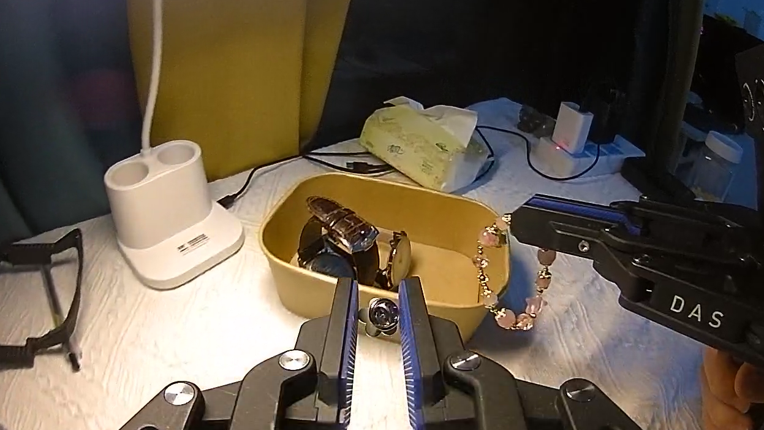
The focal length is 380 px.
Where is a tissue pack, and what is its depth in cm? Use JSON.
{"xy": [421, 146], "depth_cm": 37.3}
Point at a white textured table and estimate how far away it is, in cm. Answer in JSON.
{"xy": [185, 340], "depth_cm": 21.6}
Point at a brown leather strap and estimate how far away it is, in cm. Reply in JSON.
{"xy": [342, 226], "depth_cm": 21.7}
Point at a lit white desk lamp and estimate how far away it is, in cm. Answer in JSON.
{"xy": [173, 223], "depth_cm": 28.1}
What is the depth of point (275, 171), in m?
0.407
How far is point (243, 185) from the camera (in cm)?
37.7
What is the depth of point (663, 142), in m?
0.804
